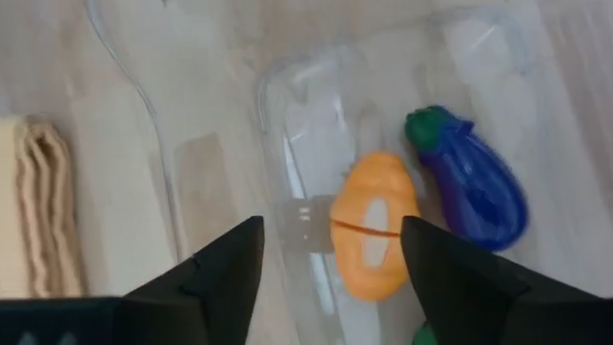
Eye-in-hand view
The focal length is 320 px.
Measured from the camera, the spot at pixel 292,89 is 17.8 centimeters away.
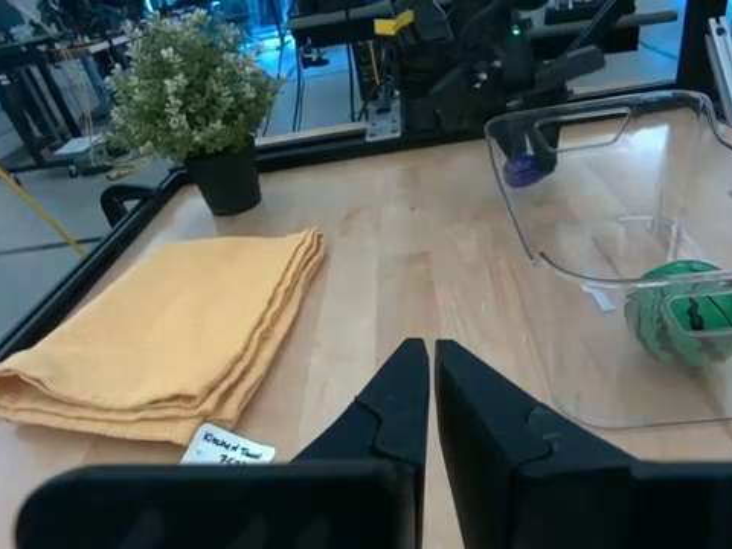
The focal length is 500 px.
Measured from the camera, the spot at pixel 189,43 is 49.1 centimeters away.
